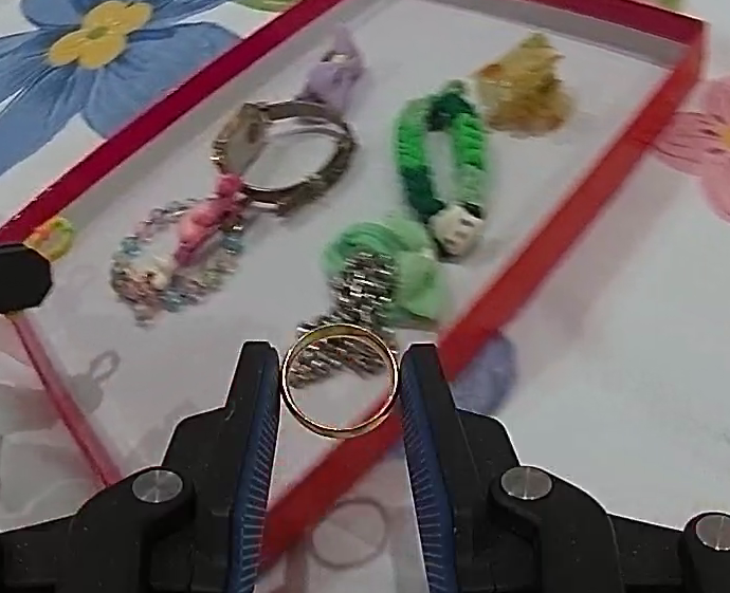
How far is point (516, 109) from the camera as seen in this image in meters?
0.264

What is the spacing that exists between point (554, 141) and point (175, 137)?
0.190m

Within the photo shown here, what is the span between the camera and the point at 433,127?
0.893 ft

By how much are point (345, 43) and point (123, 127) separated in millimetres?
122

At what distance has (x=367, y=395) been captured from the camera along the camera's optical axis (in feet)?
0.698

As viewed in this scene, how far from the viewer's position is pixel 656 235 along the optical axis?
0.218 metres

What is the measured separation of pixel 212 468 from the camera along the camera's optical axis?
86mm

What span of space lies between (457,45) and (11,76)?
0.324 metres

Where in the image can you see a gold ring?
[339, 381]

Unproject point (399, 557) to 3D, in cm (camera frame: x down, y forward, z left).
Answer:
(7.4, 17.5, -1.0)

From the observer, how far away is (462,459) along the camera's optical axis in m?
0.088

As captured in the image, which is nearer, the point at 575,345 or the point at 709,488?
the point at 709,488

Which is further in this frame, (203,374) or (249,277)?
(249,277)

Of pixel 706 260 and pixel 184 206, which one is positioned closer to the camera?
pixel 706 260

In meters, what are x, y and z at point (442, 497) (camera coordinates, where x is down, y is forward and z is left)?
(0.027, 0.083, -0.010)

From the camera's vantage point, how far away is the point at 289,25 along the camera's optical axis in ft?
1.120

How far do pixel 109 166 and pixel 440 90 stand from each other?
17.1 cm

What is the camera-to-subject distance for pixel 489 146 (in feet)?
0.872
